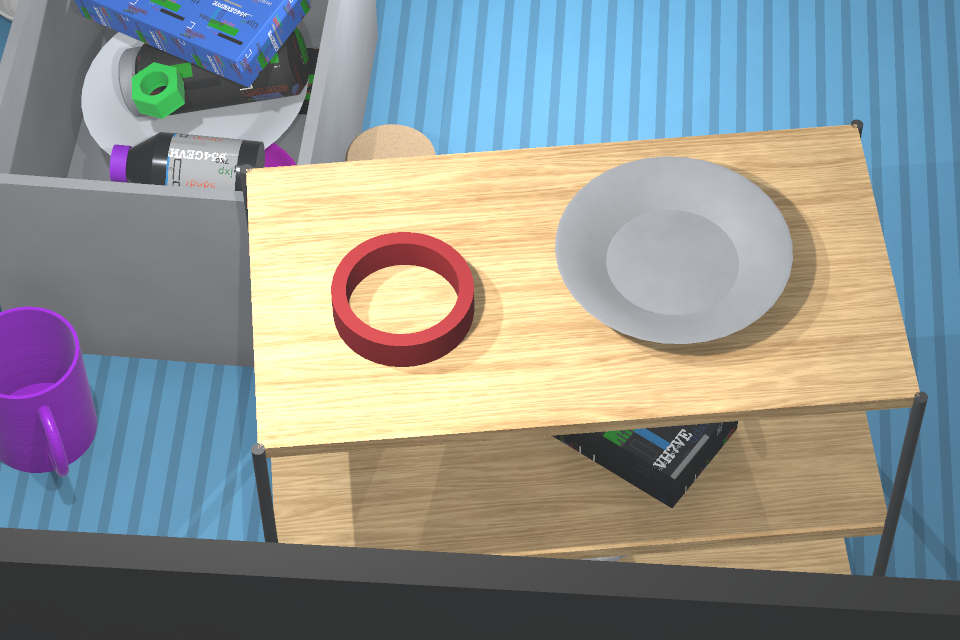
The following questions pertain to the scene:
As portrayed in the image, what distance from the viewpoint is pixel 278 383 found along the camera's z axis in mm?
1648

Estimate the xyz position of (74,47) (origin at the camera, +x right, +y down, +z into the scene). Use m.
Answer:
(-0.355, -0.238, 2.174)

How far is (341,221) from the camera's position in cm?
172.8

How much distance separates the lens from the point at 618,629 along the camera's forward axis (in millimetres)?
1275

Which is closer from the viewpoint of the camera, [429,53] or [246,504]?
[246,504]

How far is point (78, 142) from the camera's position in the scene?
2208mm

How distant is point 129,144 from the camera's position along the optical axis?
2.09 metres

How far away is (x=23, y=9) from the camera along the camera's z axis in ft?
6.59

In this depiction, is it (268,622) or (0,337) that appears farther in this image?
(0,337)

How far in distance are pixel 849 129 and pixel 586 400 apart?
11.93 inches

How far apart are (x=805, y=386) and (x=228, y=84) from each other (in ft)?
2.09

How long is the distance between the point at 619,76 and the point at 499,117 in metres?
0.12

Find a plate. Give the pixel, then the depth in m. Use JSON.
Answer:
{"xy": [673, 250], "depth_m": 1.706}

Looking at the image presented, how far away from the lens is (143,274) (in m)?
1.98

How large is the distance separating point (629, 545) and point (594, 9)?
703 mm

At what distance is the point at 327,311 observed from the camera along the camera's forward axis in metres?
1.68

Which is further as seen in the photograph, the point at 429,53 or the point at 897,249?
the point at 429,53

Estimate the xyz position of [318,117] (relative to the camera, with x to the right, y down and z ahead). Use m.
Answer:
(-0.126, -0.158, 1.937)
